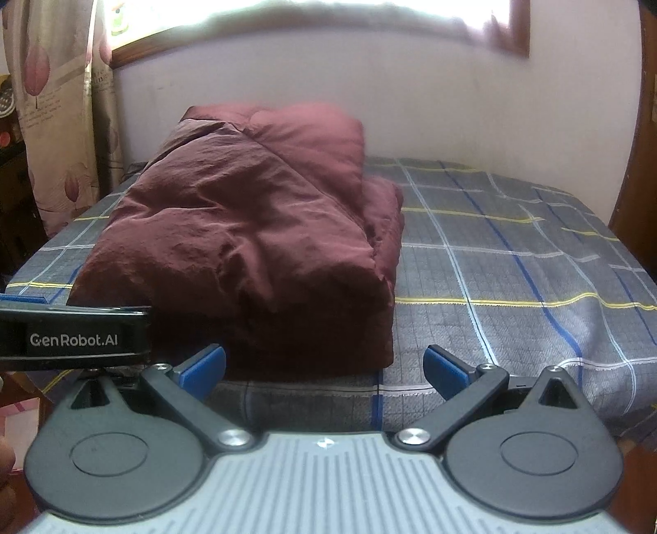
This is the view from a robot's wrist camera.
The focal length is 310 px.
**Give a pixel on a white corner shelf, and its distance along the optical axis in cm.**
I can't see the white corner shelf here.

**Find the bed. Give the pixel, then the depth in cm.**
(513, 263), 36 centimeters

